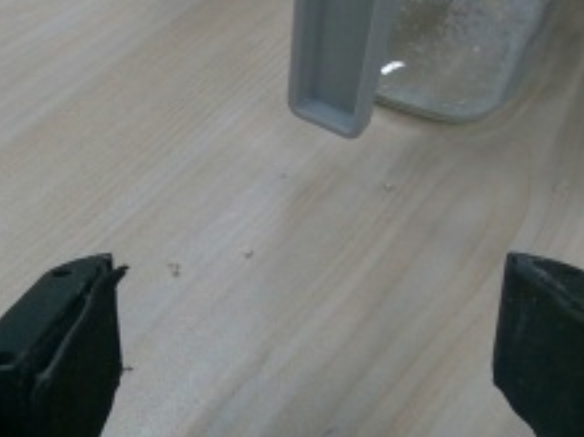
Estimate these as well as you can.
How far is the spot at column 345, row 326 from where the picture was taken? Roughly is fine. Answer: 15 cm
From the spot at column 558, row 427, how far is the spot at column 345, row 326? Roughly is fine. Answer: 7 cm
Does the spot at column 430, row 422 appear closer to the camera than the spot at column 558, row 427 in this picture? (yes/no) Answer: No
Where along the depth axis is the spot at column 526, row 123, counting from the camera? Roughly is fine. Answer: 19 cm
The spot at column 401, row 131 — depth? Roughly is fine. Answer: 19 cm
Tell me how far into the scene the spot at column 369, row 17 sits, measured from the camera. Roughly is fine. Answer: 13 cm
